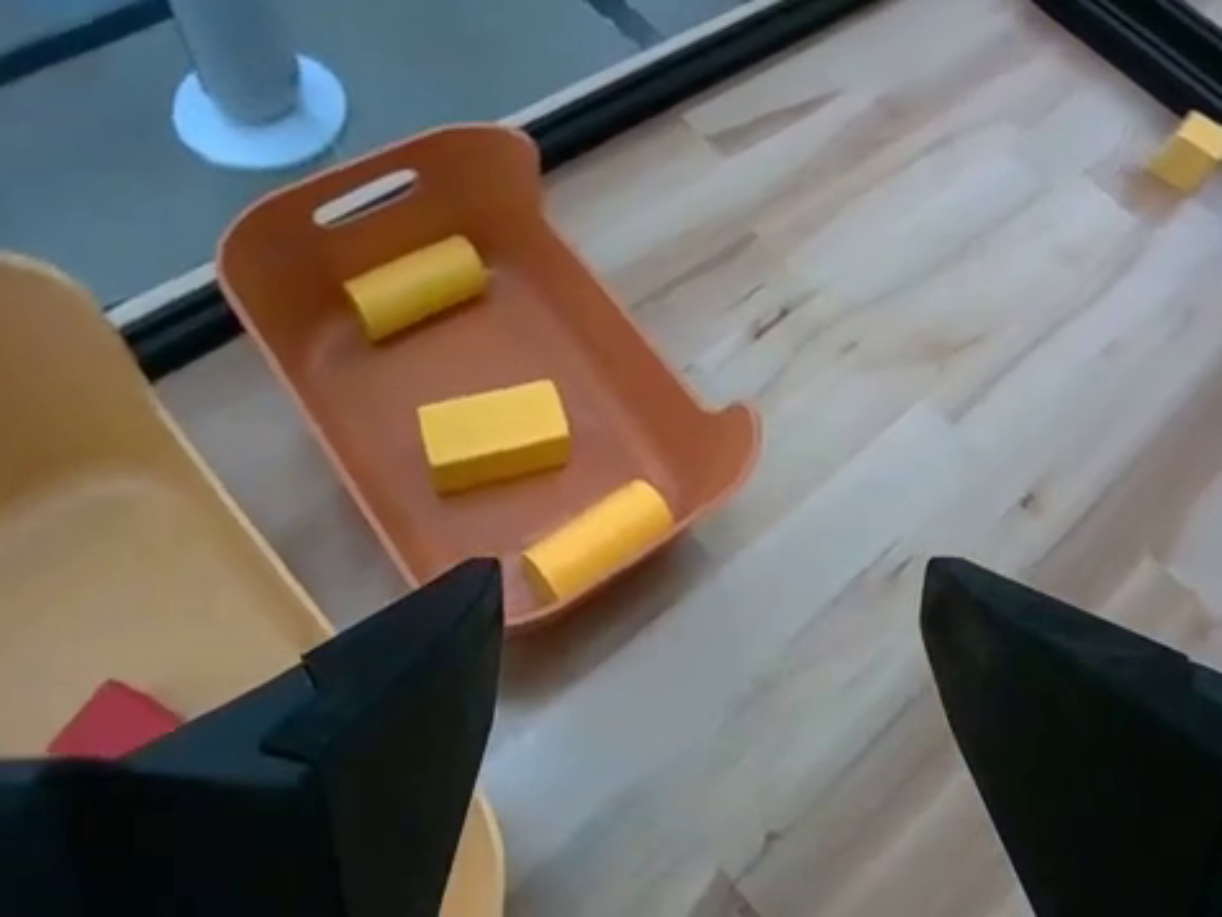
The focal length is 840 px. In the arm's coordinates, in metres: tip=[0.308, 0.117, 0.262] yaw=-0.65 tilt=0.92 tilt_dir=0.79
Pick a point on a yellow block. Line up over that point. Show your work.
Yellow block: pixel (491, 432)
Where the gripper would land: (557, 855)
Error right in the image ≈ -0.039 m
Error up in the image ≈ 0.157 m
Image right, in the arm's axes = (cos(yaw), sin(yaw)) = (cos(-0.65), sin(-0.65)) = (0.796, -0.605)
Image up, in the arm's axes = (-sin(yaw), cos(yaw)) = (0.605, 0.796)
Move = error right · image right + error up · image up = -0.039 · (0.796, -0.605) + 0.157 · (0.605, 0.796) = (0.064, 0.149) m
Goal = tip + move = (0.308, 0.117) + (0.064, 0.149) = (0.372, 0.266) m
Distance to move = √(0.064² + 0.149²) = 0.162 m
Lined up to begin with (within 0.02 m)? 0.162 ≥ 0.02, so no
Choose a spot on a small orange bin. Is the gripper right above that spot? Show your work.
Small orange bin: pixel (542, 327)
Where the gripper would land: (557, 855)
Error right in the image ≈ -0.021 m
Error up in the image ≈ 0.231 m
Image right, in the arm's axes = (cos(yaw), sin(yaw)) = (cos(-0.65), sin(-0.65)) = (0.796, -0.605)
Image up, in the arm's axes = (-sin(yaw), cos(yaw)) = (0.605, 0.796)
Move = error right · image right + error up · image up = -0.021 · (0.796, -0.605) + 0.231 · (0.605, 0.796) = (0.123, 0.197) m
Goal = tip + move = (0.308, 0.117) + (0.123, 0.197) = (0.431, 0.314) m
Distance to move = √(0.123² + 0.197²) = 0.232 m
Lined up (within 0.02 m)? 0.232 ≥ 0.02, so no
